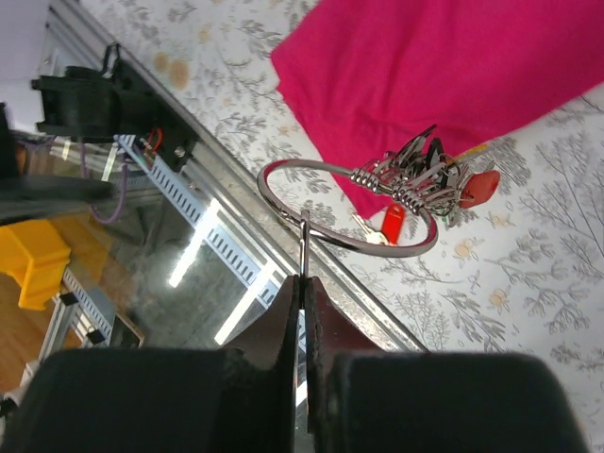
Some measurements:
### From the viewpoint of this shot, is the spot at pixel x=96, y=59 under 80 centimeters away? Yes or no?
Yes.

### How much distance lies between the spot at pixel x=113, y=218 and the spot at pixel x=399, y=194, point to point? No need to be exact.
58 centimeters.

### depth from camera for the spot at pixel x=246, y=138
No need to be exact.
48 centimeters.

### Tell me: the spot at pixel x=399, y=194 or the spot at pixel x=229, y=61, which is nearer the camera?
The spot at pixel x=399, y=194.

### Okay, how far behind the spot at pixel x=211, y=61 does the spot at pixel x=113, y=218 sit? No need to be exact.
17 centimeters.

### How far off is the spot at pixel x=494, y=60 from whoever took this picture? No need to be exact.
31 centimeters.

